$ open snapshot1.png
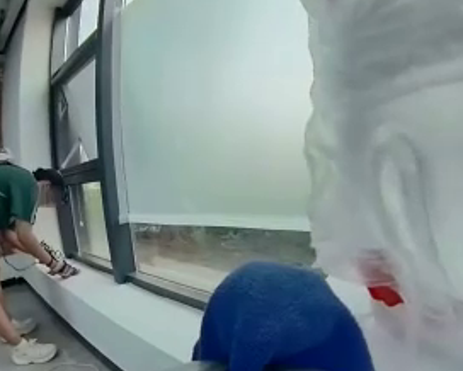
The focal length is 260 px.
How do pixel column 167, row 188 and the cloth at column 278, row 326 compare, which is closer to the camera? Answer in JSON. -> {"answer": "cloth at column 278, row 326"}
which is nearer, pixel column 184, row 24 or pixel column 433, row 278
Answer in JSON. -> {"answer": "pixel column 433, row 278"}
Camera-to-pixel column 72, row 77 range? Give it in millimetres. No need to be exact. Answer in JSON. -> {"answer_mm": 1862}
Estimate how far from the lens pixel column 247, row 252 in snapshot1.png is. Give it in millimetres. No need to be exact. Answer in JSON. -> {"answer_mm": 1041}
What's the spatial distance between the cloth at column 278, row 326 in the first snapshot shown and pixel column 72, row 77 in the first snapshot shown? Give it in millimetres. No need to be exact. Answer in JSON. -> {"answer_mm": 2367}
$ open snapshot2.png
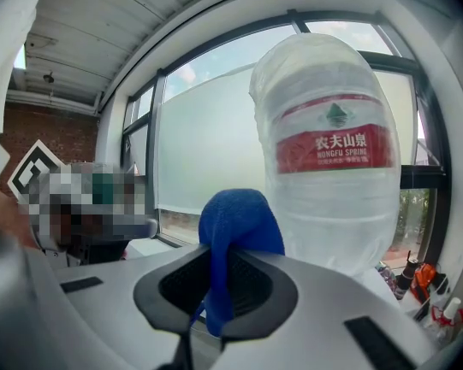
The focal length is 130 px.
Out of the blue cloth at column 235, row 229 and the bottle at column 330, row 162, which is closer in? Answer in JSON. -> {"answer": "blue cloth"}
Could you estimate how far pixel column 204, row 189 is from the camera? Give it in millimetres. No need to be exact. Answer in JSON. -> {"answer_mm": 1068}
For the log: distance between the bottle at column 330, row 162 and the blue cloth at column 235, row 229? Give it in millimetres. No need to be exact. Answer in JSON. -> {"answer_mm": 141}
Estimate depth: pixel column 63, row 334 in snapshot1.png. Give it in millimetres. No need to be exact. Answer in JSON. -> {"answer_mm": 1399}
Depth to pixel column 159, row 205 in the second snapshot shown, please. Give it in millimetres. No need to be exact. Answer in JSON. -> {"answer_mm": 1345}
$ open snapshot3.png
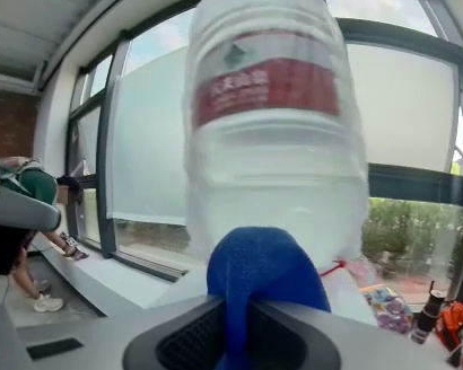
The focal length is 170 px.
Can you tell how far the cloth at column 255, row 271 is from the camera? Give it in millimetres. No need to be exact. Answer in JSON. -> {"answer_mm": 92}
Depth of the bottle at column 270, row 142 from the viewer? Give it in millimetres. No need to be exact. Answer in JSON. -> {"answer_mm": 154}
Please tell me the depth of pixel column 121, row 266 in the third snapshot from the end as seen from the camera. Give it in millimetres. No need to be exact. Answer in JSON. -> {"answer_mm": 1401}
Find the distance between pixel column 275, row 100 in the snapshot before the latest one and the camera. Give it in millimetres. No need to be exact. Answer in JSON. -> {"answer_mm": 191}
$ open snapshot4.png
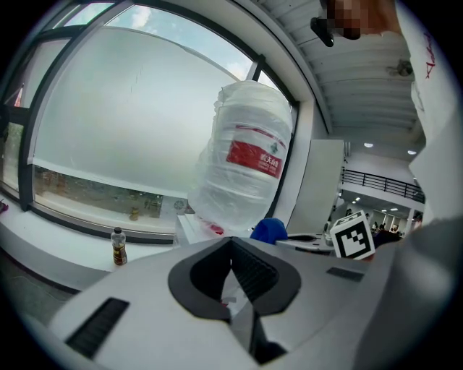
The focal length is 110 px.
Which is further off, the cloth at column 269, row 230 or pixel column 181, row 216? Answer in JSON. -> {"answer": "pixel column 181, row 216"}
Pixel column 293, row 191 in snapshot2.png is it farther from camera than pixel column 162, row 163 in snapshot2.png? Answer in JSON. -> {"answer": false}
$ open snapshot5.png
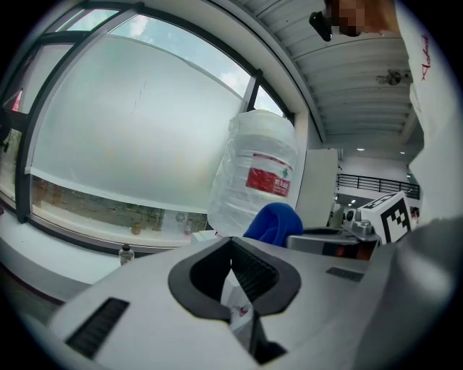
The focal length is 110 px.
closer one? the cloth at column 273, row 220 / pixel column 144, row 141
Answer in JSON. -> {"answer": "cloth at column 273, row 220"}
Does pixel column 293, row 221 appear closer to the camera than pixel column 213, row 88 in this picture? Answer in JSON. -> {"answer": true}
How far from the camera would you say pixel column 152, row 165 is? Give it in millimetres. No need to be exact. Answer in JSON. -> {"answer_mm": 632}
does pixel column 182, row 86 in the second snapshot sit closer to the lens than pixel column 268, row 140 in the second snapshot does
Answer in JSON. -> {"answer": false}
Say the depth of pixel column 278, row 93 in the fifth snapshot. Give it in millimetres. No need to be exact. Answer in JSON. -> {"answer_mm": 1284}
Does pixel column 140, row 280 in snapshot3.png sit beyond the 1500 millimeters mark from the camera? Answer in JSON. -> {"answer": false}
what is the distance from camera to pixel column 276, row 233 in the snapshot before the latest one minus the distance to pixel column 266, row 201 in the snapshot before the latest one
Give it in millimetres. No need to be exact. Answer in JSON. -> {"answer_mm": -72}
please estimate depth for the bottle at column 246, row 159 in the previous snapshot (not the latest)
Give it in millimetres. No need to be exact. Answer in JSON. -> {"answer_mm": 249}
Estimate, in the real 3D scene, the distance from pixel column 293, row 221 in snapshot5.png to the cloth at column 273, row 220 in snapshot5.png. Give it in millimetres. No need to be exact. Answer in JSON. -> {"answer_mm": 31}
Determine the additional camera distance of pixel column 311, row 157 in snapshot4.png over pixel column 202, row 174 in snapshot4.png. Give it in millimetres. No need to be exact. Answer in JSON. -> {"answer_mm": 880}
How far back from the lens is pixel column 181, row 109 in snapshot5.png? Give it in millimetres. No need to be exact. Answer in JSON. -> {"answer_mm": 680}
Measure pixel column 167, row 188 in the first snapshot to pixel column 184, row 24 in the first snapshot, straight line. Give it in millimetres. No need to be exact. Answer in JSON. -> {"answer_mm": 750}
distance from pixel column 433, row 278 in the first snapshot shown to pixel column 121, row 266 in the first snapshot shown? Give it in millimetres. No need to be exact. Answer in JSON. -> {"answer_mm": 1557}
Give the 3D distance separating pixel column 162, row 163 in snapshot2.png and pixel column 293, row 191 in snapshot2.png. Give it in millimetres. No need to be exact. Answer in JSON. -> {"answer_mm": 1428}
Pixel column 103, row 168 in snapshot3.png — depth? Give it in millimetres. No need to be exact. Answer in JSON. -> {"answer_mm": 1282}
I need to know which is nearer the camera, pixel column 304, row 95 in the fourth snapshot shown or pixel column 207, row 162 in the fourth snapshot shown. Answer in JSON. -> {"answer": "pixel column 207, row 162 in the fourth snapshot shown"}
